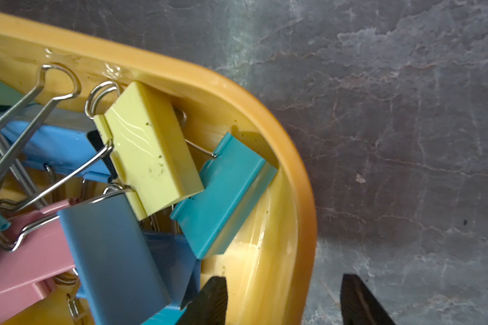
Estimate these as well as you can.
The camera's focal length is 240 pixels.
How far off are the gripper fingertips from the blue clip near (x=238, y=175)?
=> 5.0 cm.
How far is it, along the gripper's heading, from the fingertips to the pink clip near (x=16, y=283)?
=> 1.1 cm.
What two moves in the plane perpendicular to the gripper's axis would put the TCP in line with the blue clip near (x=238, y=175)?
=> Left by 2.1 cm and up by 2.8 cm.
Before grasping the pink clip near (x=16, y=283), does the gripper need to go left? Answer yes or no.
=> Yes.
